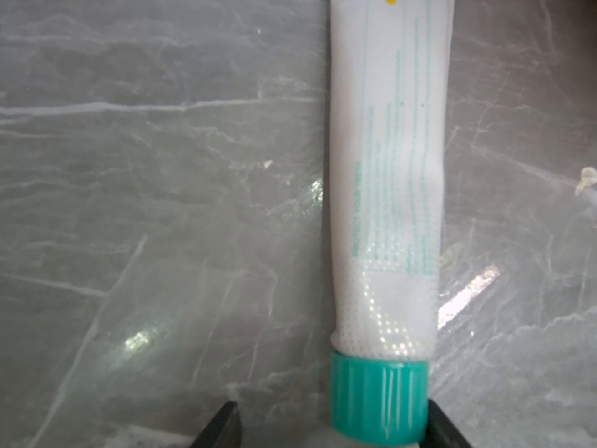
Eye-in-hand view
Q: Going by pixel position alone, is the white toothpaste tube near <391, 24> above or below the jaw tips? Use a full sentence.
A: The white toothpaste tube near <391, 24> appears above the jaw tips in the image.
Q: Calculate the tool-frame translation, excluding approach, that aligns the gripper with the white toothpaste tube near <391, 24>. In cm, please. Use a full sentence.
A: Aligning the claw with the white toothpaste tube near <391, 24> in the gripper's frame takes 2.0 cm to the right and 10.4 cm up.
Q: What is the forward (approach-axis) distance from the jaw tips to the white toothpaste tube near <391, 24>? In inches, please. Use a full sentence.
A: Ignoring sideways offset, the white toothpaste tube near <391, 24> is ahead of the fingertips along the gripper's axis by 2.5 in.
